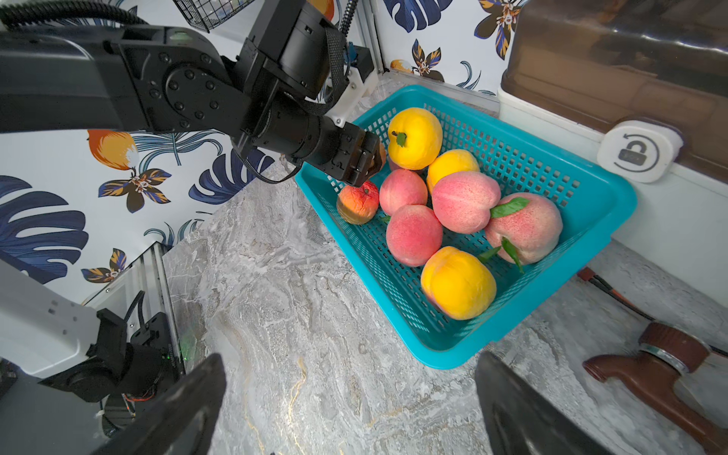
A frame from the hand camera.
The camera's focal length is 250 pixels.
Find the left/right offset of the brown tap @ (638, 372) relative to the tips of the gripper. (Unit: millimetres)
Right: 265 millimetres.
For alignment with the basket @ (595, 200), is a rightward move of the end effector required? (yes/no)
Yes.
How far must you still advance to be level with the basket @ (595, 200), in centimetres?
Approximately 18.8 centimetres.
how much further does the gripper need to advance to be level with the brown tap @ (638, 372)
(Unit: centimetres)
Approximately 9.4 centimetres.
